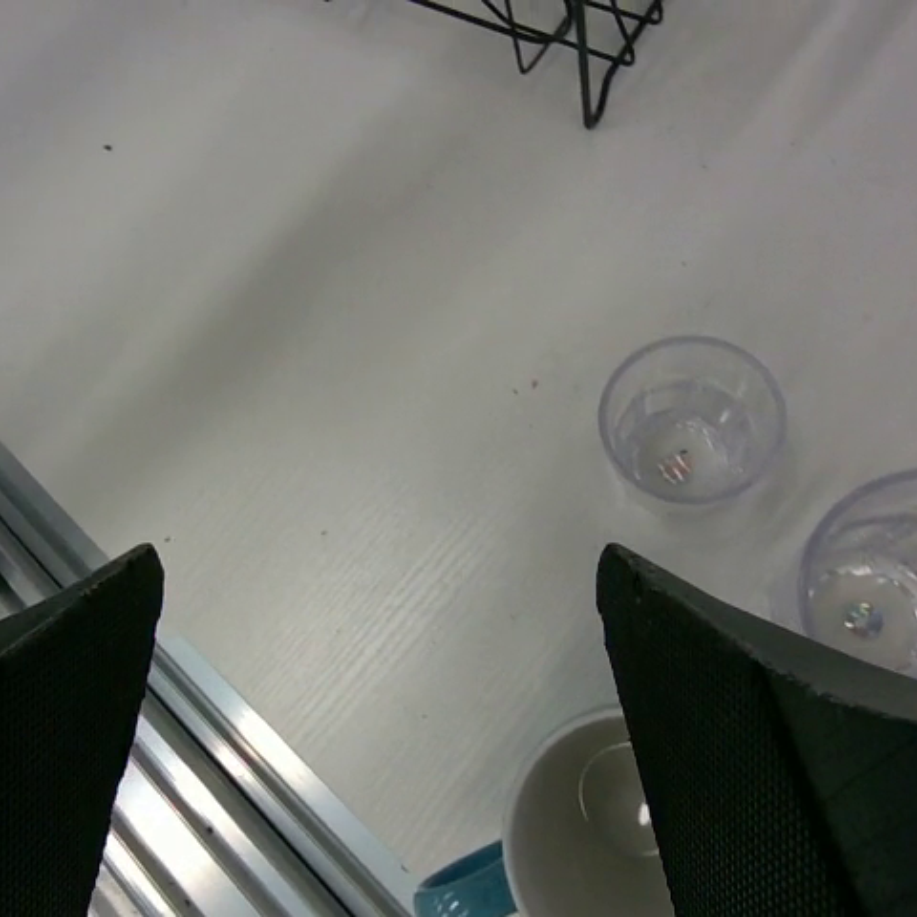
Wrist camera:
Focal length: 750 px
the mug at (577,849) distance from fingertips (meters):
0.188
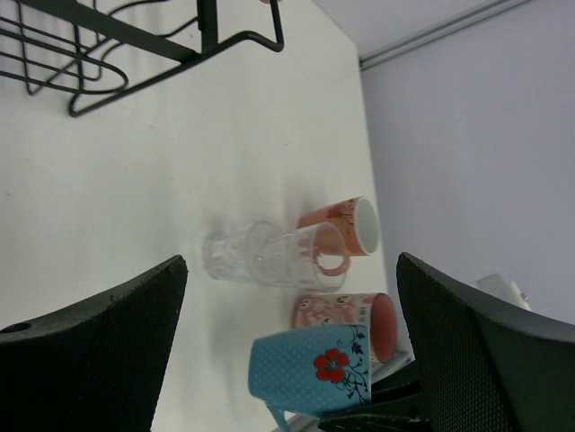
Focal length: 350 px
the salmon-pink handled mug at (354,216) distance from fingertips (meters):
0.313
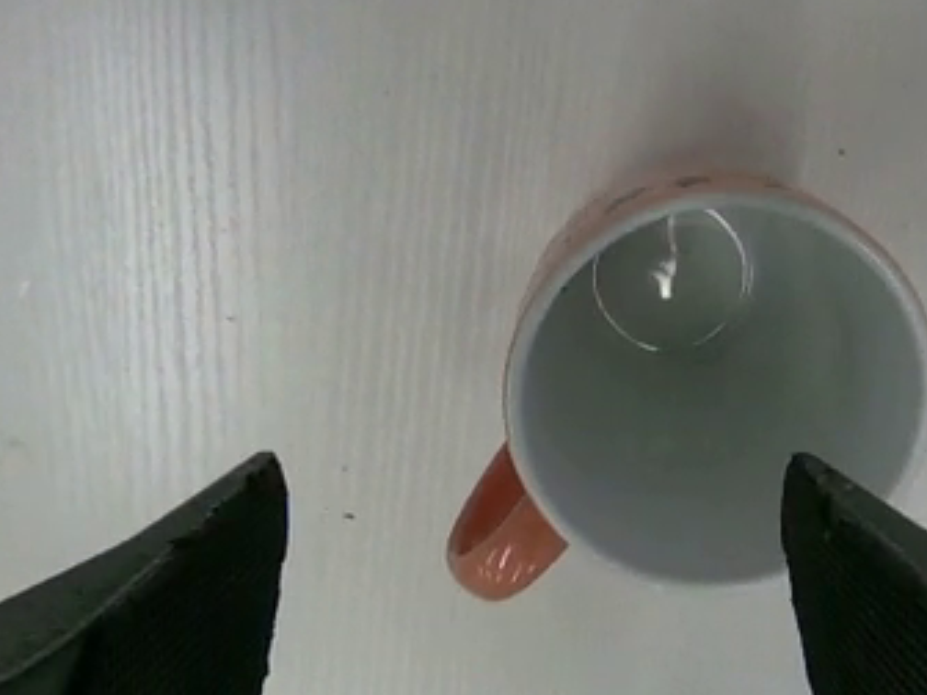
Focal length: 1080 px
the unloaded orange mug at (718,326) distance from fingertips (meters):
0.164
